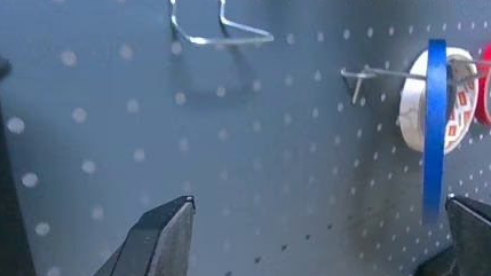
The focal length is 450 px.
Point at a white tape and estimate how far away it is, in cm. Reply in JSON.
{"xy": [412, 117], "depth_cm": 37.0}
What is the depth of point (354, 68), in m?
0.316
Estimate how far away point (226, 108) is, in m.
0.253
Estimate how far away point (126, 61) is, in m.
0.207
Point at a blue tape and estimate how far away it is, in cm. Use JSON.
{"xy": [437, 46], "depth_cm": 27.9}
